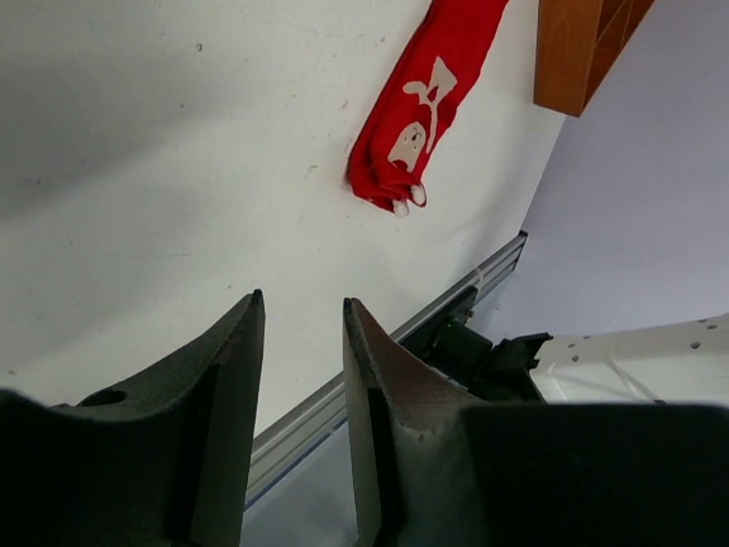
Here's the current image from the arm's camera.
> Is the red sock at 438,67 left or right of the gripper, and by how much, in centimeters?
Right 7.6 cm.
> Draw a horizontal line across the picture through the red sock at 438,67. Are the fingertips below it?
Yes.
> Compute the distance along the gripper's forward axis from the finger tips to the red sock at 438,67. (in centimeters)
Around 20.3 cm.
